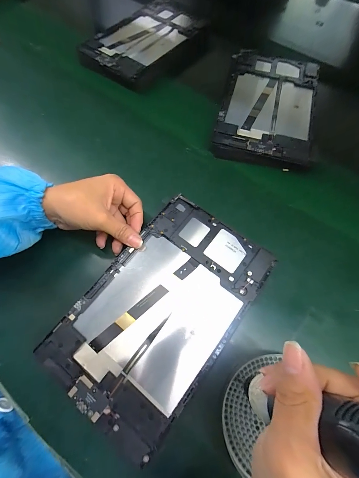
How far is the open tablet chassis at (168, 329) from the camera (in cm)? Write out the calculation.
Edge pixels: (213, 216), (83, 415)
Real size: about 26.1 cm
Size in the image = sqrt((213 - 83)^2 + (415 - 216)^2) = 238 px
Focal length: about 230 px
Depth = focal length * real size / size in the image = 230 * 26.1 / 238 = 25.2 cm
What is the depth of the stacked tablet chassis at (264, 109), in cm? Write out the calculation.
Edge pixels: (276, 58), (258, 163)
Real size: about 18.1 cm
Size in the image = sqrt((276 - 258)^2 + (163 - 58)^2) = 107 px
Depth = focal length * real size / size in the image = 230 * 18.1 / 107 = 38.9 cm
